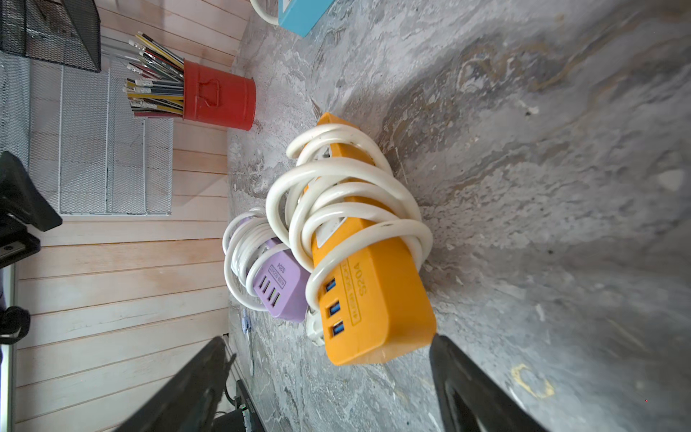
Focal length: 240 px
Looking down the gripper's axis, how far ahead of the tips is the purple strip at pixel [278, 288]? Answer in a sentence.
I'd say 114 mm.
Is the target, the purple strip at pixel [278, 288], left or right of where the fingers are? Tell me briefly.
Left for the purple strip at pixel [278, 288].
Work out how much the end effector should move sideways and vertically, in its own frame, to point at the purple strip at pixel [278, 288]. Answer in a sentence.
Go 53 mm to the left and 76 mm down.
